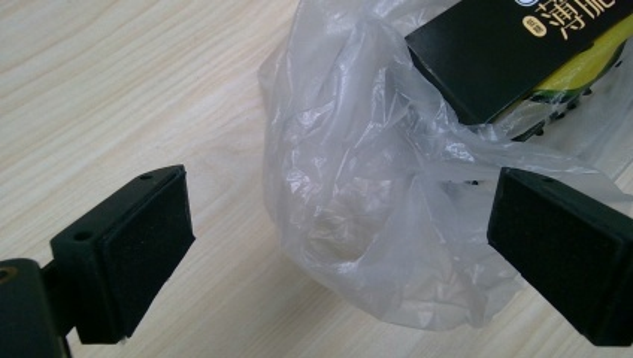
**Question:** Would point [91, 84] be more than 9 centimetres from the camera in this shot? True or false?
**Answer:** true

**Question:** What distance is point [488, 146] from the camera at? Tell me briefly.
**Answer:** The distance between the lens and point [488, 146] is 13.4 centimetres.

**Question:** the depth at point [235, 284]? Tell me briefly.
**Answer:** Measured from the camera, point [235, 284] is 16.4 centimetres away.

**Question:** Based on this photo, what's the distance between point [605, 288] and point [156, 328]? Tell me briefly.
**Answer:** Measured in 3D, the distance from point [605, 288] to point [156, 328] is 17.3 centimetres.

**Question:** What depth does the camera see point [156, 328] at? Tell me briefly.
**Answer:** The range from the camera to point [156, 328] is 15.7 centimetres.

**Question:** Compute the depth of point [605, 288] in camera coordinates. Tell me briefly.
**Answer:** The z-distance from the camera to point [605, 288] is 6.4 centimetres.

